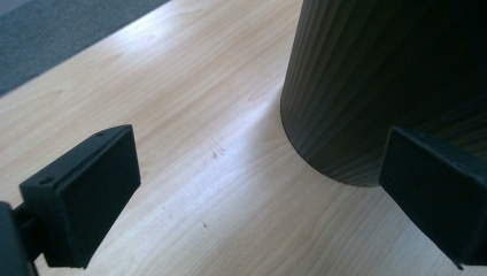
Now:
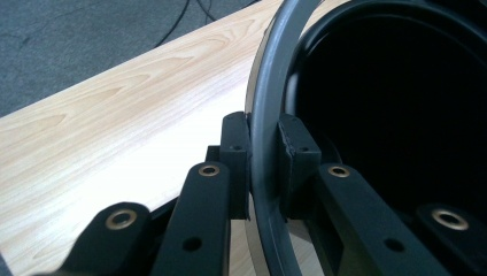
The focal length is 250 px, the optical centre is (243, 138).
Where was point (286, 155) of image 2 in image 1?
on the gripper
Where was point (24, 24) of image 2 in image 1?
[48, 63]
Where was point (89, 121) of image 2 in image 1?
[89, 93]
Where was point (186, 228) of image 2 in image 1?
on the gripper
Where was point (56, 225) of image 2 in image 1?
hidden
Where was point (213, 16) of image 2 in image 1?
hidden
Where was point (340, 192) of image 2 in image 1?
on the gripper
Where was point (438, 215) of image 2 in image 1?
on the gripper
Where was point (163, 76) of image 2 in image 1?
[170, 33]
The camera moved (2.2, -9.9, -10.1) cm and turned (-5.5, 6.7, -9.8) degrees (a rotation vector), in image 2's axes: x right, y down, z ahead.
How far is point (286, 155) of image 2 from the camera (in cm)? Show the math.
Match in image 1: it moves with the camera, so can't triangulate
Depth by eye ≈ 8.3 cm
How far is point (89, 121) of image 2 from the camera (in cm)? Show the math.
Match in image 1: (89, 93)
Lens distortion: small
Corrected for the turn = (89, 93) rotated by (5.5, -6.7, 9.8) degrees = (54, 31)
Shift in y = 31 − 121 = -90 px
Pixels from centre = 31 − 138 = -107 px
Depth = (focal length × move down − pixels from centre × move ahead) / shift = (250 × (-9.9) − (-107) × (-10.1)) / (-90) = (-2475 − 1080.7) / (-90) = -3555.7 / (-90) = 39.5 cm
